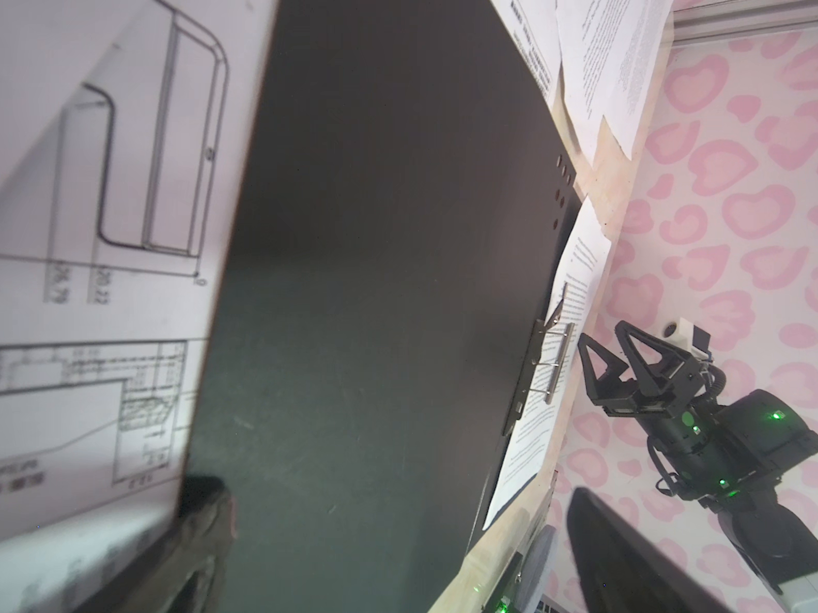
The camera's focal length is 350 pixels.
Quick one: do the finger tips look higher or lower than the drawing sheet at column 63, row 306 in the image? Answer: lower
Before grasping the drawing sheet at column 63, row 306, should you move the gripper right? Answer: nope
